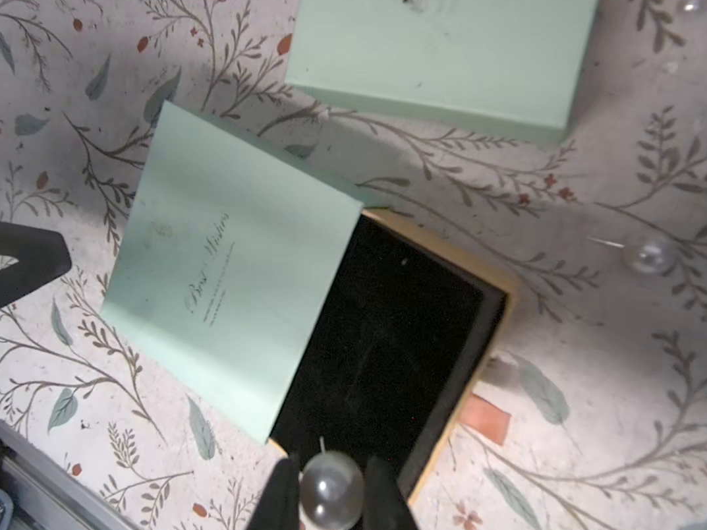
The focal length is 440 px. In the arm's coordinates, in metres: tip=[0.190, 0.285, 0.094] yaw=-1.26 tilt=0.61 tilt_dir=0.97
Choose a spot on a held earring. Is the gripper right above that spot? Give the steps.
Held earring: pixel (331, 493)
Where the gripper would land: (340, 484)
Gap right in the picture ≈ 0.003 m
Gap up in the picture ≈ 0.003 m
Picture right, in the arm's axes = (cos(yaw), sin(yaw)) = (cos(-1.26), sin(-1.26)) = (0.306, -0.952)
Picture up, in the arm's axes = (-sin(yaw), cos(yaw)) = (0.952, 0.306)
Move = gap right × picture right + gap up × picture up = 0.003 × (0.306, -0.952) + 0.003 × (0.952, 0.306) = (0.004, -0.002) m
Target = tip + move = (0.190, 0.285) + (0.004, -0.002) = (0.194, 0.283) m
Length of the move = √(0.004² + (-0.002)²) = 0.004 m
Lined up (within 0.02 m)? 0.004 < 0.02, so yes
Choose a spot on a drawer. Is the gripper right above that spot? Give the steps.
Drawer: pixel (388, 349)
Where the gripper would land: (340, 484)
Gap right in the picture ≈ -0.004 m
Gap up in the picture ≈ 0.016 m
Picture right, in the arm's axes = (cos(yaw), sin(yaw)) = (cos(-1.26), sin(-1.26)) = (0.306, -0.952)
Picture up, in the arm's axes = (-sin(yaw), cos(yaw)) = (0.952, 0.306)
Move = gap right × picture right + gap up × picture up = -0.004 × (0.306, -0.952) + 0.016 × (0.952, 0.306) = (0.014, 0.009) m
Target = tip + move = (0.190, 0.285) + (0.014, 0.009) = (0.204, 0.294) m
Length of the move = √(0.014² + 0.009²) = 0.017 m
Lined up (within 0.02 m)? 0.017 < 0.02, so yes
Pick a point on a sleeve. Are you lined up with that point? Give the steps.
Sleeve: pixel (230, 267)
Where the gripper would land: (340, 484)
Gap right in the picture ≈ -0.066 m
Gap up in the picture ≈ 0.038 m
Picture right, in the arm's axes = (cos(yaw), sin(yaw)) = (cos(-1.26), sin(-1.26)) = (0.306, -0.952)
Picture up, in the arm's axes = (-sin(yaw), cos(yaw)) = (0.952, 0.306)
Move = gap right × picture right + gap up × picture up = -0.066 × (0.306, -0.952) + 0.038 × (0.952, 0.306) = (0.016, 0.074) m
Target = tip + move = (0.190, 0.285) + (0.016, 0.074) = (0.206, 0.359) m
Length of the move = √(0.016² + 0.074²) = 0.076 m
Lined up (within 0.02 m)? 0.076 ≥ 0.02, so no
